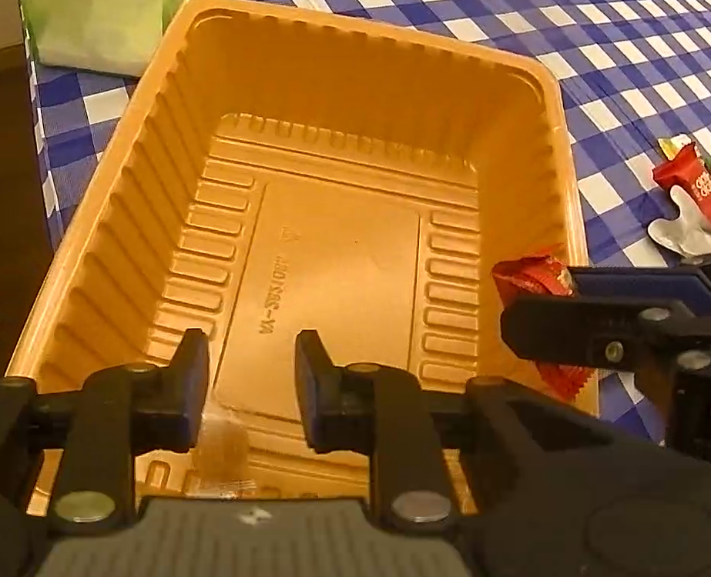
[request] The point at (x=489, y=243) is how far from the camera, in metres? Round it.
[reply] It's about 0.30 metres away.
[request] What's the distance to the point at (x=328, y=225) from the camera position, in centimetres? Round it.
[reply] The point at (x=328, y=225) sits about 30 centimetres away.
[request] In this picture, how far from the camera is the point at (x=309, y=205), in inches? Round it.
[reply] Somewhere near 12 inches.
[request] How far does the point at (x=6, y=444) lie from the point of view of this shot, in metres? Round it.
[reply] It's 0.07 metres away.
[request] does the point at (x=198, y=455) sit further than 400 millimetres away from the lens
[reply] no
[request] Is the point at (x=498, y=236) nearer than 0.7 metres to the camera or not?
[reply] yes
